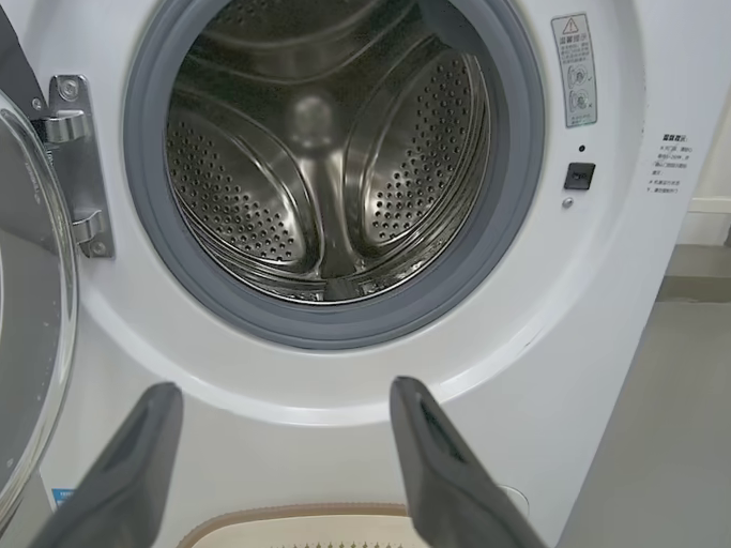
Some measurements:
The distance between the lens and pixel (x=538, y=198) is 45 centimetres.
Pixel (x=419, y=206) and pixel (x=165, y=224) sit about 21 centimetres from each other.
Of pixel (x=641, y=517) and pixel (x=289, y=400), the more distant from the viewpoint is pixel (x=641, y=517).
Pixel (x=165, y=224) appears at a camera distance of 40 centimetres.
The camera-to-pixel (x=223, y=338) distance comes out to 45 centimetres.
